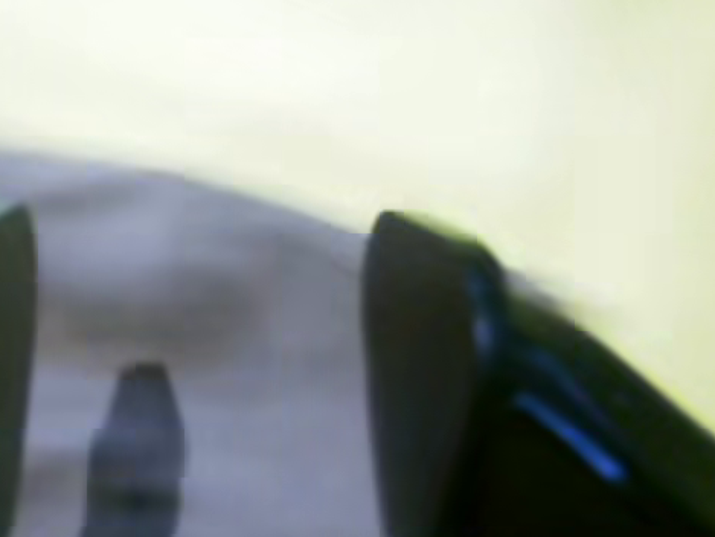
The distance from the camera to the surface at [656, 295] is 0.229 metres.
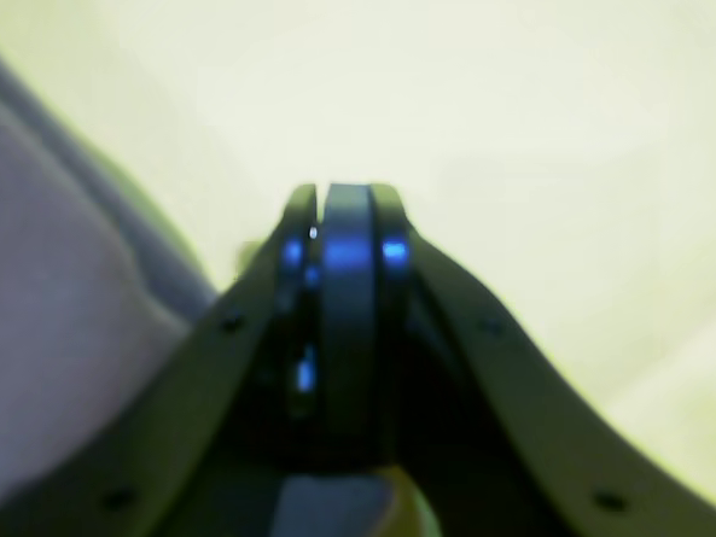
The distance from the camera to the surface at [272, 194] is 0.125 metres.
